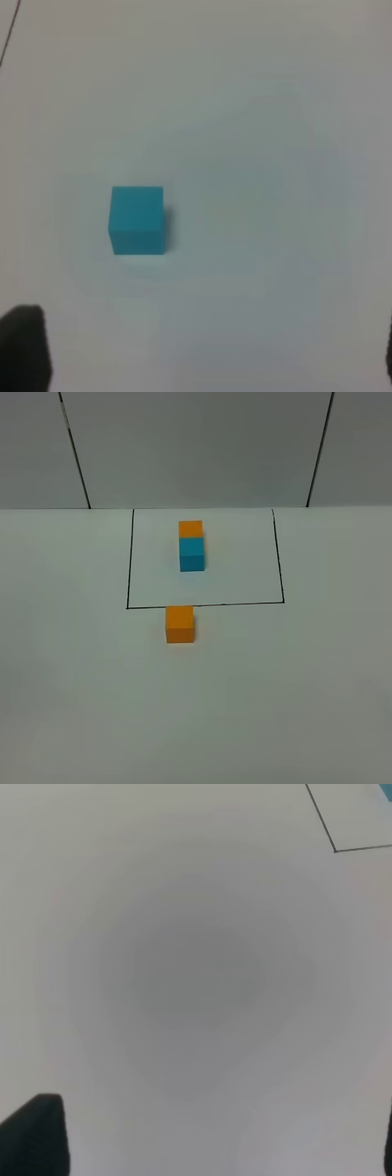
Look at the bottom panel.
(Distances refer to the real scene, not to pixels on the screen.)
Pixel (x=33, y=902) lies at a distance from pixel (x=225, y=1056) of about 25 centimeters.
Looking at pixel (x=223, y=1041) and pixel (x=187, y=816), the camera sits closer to pixel (x=223, y=1041).
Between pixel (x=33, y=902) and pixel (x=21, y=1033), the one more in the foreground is pixel (x=21, y=1033).
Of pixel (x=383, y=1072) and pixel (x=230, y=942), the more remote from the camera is pixel (x=230, y=942).
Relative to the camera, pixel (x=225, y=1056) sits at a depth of 39 centimeters.
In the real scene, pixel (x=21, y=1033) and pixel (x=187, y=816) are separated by 30 centimeters, point to point.
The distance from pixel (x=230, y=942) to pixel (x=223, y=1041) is 10 centimeters.
